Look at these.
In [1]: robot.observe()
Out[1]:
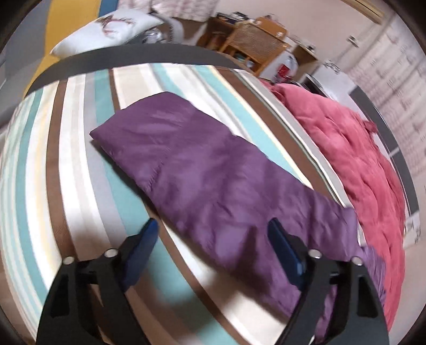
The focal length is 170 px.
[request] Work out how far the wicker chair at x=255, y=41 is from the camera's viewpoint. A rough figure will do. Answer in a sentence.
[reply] It's about 82 cm away.
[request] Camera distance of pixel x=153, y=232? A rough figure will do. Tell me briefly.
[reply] Roughly 9 cm from the viewpoint.
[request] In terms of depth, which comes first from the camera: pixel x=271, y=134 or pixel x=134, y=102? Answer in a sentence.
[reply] Pixel x=134, y=102 is closest.
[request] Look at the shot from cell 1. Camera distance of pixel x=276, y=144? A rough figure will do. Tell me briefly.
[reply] Looks like 19 cm.
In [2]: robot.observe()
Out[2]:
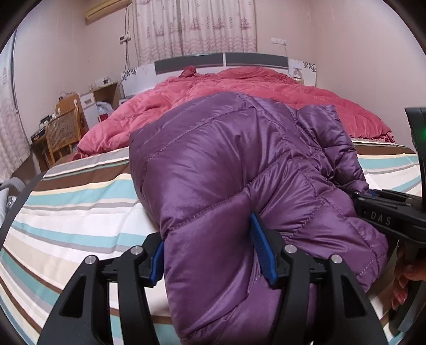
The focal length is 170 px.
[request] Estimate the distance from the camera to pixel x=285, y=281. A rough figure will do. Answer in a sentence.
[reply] The camera is 6 cm from pixel x=285, y=281.
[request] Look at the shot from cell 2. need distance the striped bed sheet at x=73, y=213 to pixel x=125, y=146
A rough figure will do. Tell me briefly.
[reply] About 32 cm apart.
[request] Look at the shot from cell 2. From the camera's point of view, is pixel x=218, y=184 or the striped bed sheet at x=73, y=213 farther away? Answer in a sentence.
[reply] The striped bed sheet at x=73, y=213 is the more distant one.
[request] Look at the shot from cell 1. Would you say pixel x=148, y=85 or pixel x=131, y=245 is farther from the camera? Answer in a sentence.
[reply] The more distant is pixel x=148, y=85.
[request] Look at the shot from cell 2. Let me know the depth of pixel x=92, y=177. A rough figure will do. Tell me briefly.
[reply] About 32 cm from the camera.
